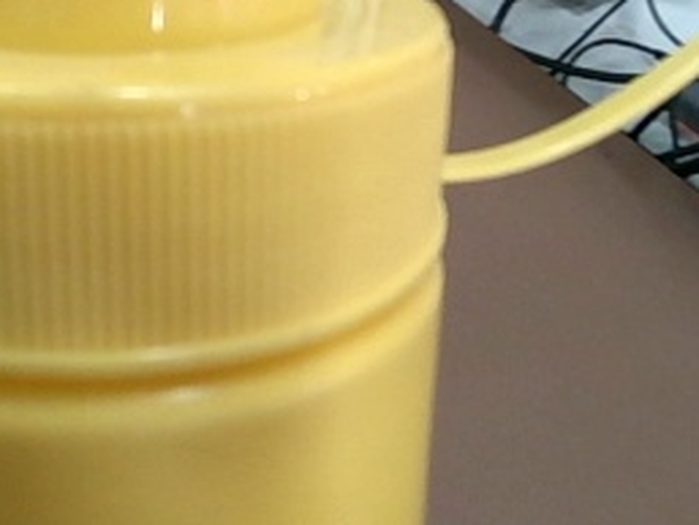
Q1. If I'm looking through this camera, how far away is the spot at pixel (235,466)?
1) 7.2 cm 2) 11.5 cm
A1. 1

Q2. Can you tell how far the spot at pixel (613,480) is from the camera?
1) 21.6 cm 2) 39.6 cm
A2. 2

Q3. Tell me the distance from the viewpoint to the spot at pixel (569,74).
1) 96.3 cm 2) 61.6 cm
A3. 2

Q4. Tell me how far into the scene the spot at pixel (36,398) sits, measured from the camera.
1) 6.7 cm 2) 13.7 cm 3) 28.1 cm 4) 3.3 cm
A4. 1

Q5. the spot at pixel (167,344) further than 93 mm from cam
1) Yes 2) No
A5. 2

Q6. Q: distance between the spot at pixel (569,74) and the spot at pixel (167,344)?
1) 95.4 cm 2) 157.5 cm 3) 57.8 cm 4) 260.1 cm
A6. 3

